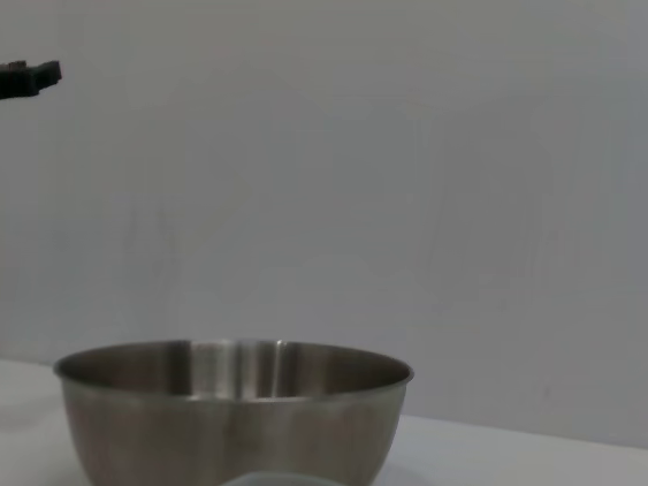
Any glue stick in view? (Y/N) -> N.
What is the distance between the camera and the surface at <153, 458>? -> The camera depth at the surface at <153, 458> is 37.8 cm.
